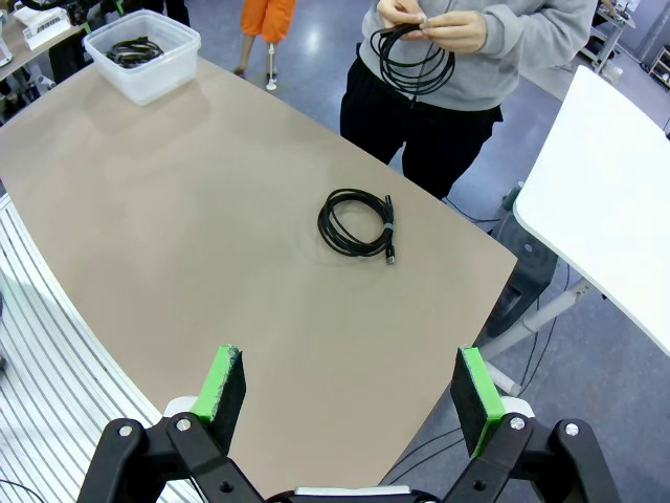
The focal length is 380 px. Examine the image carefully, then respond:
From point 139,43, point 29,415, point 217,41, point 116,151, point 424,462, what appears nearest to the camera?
point 29,415

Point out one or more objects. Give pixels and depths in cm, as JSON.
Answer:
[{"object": "coil", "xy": [359, 223], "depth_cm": 65.8}]

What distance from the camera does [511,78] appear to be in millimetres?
705

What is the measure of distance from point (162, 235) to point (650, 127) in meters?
1.760

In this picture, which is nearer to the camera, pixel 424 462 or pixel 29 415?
pixel 29 415

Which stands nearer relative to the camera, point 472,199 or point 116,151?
point 116,151

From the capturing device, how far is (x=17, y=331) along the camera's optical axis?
1.554 ft

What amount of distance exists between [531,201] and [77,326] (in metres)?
0.913

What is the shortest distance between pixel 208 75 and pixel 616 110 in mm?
1428

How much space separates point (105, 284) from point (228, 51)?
246.8cm

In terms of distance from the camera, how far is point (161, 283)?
55.6cm

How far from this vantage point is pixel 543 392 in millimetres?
1443

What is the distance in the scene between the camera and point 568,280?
171.7 cm

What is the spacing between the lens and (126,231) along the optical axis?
23.28 inches

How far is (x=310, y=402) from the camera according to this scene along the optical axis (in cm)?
50.0

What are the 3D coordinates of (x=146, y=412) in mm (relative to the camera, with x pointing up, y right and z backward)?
(-215, -268, -459)

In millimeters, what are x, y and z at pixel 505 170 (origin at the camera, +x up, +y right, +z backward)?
(537, 1018, -2083)

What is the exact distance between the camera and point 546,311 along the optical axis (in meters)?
0.993
